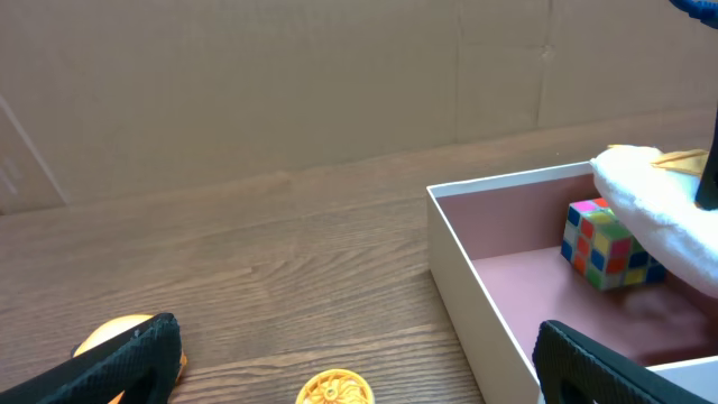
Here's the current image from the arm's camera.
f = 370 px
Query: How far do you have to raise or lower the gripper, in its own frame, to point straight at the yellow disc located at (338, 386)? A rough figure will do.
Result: 0.14 meters down.
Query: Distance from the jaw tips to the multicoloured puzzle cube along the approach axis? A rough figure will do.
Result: ~0.18 meters.
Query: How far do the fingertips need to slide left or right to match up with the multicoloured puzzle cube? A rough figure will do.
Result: 0.20 meters right.
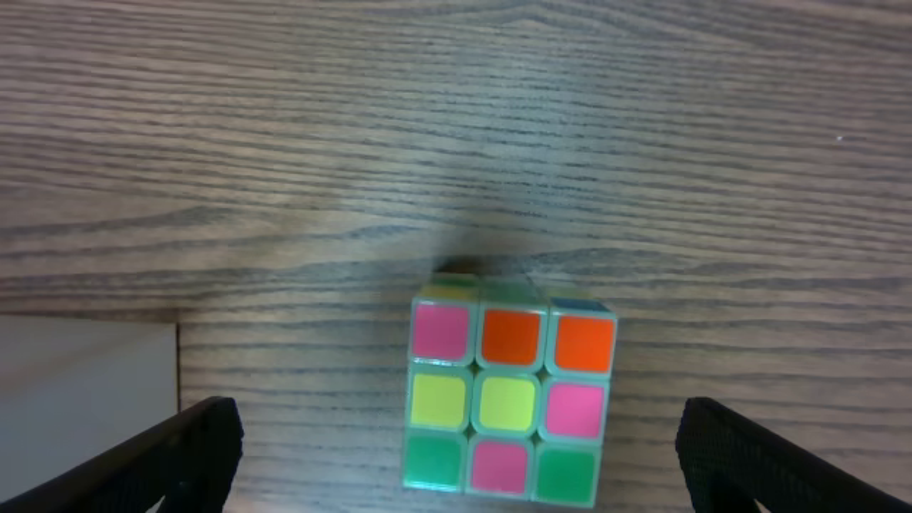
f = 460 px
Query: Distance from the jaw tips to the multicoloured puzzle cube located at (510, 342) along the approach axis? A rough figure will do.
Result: ~0.03 meters.
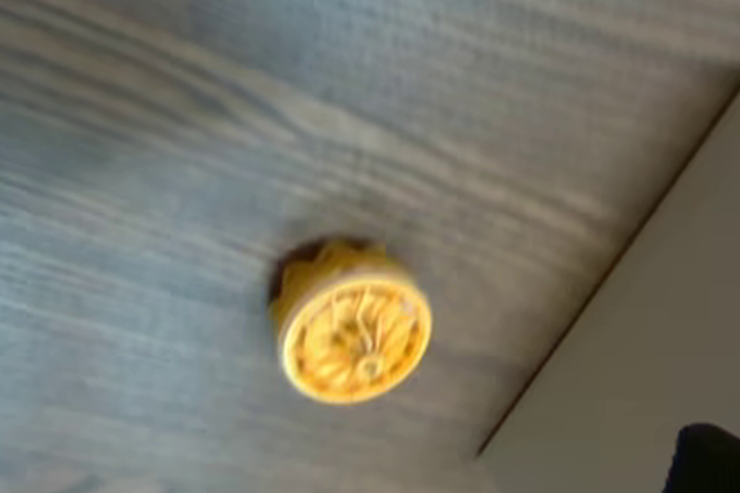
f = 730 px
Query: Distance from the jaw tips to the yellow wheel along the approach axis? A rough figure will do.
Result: ~0.12 meters.
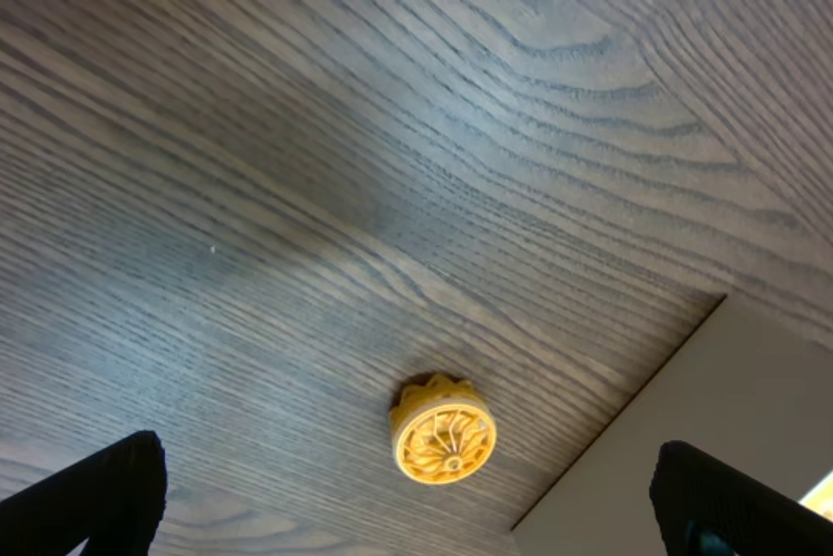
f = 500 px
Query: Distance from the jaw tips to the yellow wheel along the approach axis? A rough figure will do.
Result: ~0.11 meters.
